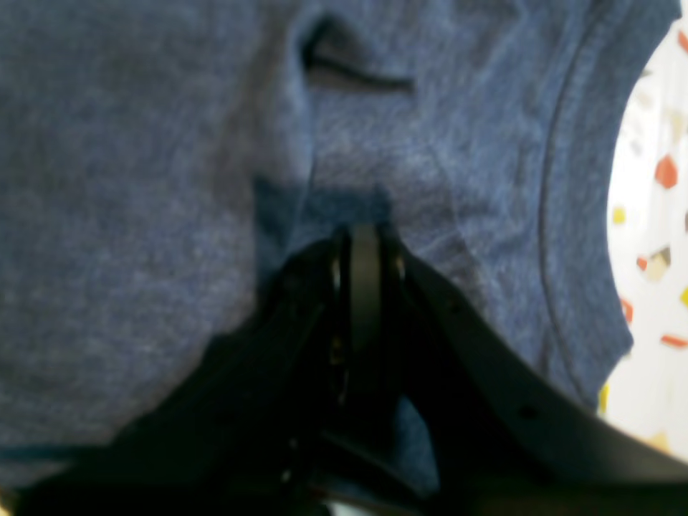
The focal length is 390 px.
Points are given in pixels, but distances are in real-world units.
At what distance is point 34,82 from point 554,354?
6.69 inches

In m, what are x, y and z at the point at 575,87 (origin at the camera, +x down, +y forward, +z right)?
(-0.068, 0.149, 0.092)

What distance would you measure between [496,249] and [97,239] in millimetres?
109

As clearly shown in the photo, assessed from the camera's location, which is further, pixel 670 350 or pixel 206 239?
pixel 670 350

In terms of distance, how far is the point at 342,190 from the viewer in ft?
0.371

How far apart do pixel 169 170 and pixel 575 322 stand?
13.9 centimetres

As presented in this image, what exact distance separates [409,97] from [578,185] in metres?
0.075

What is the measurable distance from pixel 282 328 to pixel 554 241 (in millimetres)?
107

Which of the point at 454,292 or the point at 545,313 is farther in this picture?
the point at 545,313

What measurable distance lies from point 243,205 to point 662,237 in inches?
6.39

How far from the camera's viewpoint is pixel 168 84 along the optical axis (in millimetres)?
107

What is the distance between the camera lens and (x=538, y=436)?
0.169 feet

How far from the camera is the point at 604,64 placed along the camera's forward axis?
15.3 centimetres

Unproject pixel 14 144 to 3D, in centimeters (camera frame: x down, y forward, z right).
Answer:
(-2.7, 9.8, -7.8)

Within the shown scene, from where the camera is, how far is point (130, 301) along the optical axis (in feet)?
0.324

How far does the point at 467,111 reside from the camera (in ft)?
0.447

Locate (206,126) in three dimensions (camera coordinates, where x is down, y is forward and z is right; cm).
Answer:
(-3.5, 10.8, -3.6)

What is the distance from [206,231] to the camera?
104 millimetres

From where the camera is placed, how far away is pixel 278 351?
0.071 m

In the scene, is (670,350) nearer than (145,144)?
No

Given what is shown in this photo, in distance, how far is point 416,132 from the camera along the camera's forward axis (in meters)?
0.117
